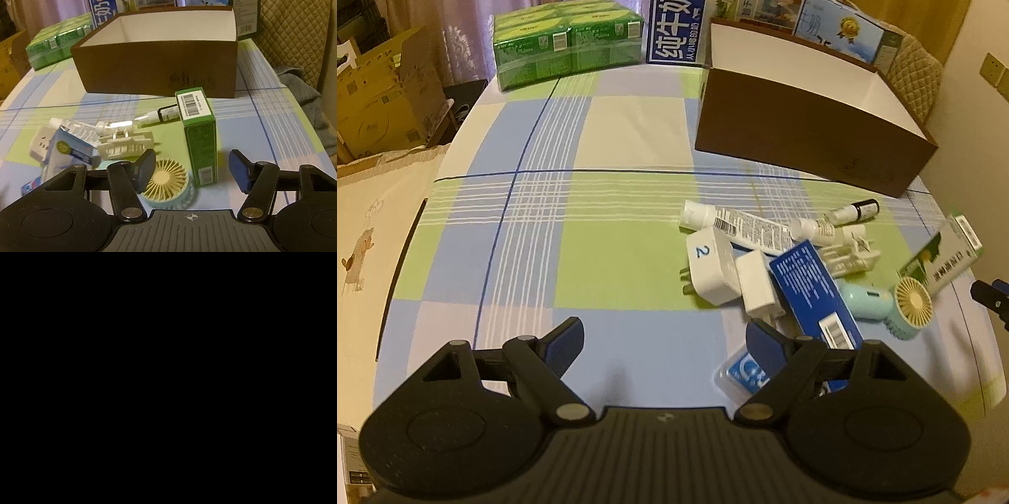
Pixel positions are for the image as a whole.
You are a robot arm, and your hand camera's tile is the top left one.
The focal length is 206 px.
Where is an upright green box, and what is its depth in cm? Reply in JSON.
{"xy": [201, 137], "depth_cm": 19.6}
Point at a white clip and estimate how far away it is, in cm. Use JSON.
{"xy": [126, 143], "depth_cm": 28.3}
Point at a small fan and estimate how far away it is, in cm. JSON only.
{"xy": [168, 185], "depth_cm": 22.4}
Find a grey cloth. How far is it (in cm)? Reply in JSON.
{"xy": [310, 106], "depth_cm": 68.5}
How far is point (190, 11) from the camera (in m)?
0.527
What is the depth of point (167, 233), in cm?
4.8
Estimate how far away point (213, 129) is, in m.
0.193
